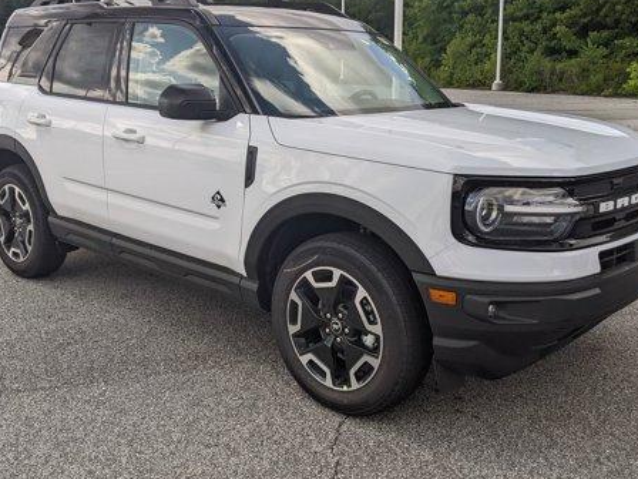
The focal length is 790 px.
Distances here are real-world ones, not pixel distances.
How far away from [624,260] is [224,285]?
1830 millimetres

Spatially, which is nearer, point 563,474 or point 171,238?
point 563,474

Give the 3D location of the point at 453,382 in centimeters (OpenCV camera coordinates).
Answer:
(54, 57, 319)

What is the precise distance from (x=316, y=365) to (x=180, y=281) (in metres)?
1.03

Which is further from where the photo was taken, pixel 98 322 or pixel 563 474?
pixel 98 322

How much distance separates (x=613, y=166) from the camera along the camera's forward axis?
317cm

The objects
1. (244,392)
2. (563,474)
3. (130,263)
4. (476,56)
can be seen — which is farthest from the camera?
(476,56)

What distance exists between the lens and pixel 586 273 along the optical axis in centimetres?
300

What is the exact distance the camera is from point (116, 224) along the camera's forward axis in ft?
14.6

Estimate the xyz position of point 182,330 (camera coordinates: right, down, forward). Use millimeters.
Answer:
(-774, 513, 4497)

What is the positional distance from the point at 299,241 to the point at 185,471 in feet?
3.82

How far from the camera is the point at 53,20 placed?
506cm

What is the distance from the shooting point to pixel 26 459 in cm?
308

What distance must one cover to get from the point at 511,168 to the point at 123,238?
7.83 feet

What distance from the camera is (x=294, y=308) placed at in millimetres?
3516

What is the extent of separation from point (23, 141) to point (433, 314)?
3234 mm

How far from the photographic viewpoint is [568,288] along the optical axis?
2952 mm

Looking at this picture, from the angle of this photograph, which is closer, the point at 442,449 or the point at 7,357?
the point at 442,449

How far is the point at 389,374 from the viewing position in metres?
3.21

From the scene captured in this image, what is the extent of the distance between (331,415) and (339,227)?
826 millimetres

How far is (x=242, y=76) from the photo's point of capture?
377cm

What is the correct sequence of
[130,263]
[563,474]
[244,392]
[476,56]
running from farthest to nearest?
[476,56] → [130,263] → [244,392] → [563,474]

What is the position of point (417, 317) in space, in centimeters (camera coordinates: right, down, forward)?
(40, 31, 316)
